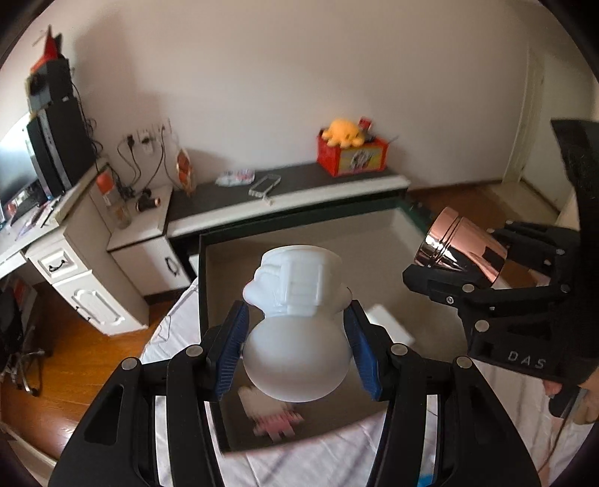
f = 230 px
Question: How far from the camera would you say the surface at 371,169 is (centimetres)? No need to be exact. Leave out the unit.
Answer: 112

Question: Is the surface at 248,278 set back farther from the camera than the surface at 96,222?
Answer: no

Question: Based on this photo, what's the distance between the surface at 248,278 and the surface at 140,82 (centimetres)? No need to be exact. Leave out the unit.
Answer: 104

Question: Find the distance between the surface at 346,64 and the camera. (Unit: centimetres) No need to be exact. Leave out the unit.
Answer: 88

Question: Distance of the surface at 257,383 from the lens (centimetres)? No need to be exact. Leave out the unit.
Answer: 8

